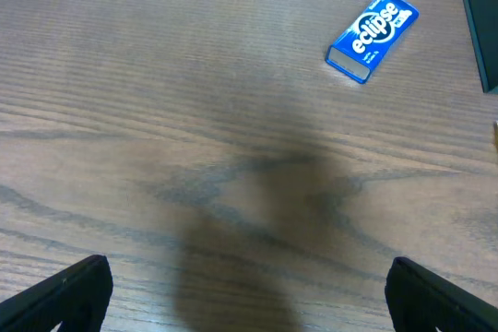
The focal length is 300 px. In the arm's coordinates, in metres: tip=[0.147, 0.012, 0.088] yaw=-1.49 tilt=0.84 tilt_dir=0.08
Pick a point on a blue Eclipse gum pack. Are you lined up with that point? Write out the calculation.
Blue Eclipse gum pack: at (356, 53)
Where the gripper would land, going straight down: (244, 279)
Offset right in the image ~ 0.082 m
Offset up in the image ~ 0.160 m
Image right, in the arm's axes = (cos(yaw), sin(yaw)) = (cos(-1.49), sin(-1.49)) = (0.081, -0.997)
Image up, in the arm's axes = (-sin(yaw), cos(yaw)) = (0.997, 0.081)
Move = offset right * image right + offset up * image up = 0.082 * (0.081, -0.997) + 0.160 * (0.997, 0.081) = (0.166, -0.069) m
Goal = tip + move = (0.147, 0.012) + (0.166, -0.069) = (0.313, -0.057) m
Length of the move = sqrt(0.166**2 + (-0.069)**2) = 0.180 m
Lined up (within 0.02 m)? 0.180 >= 0.02, so no
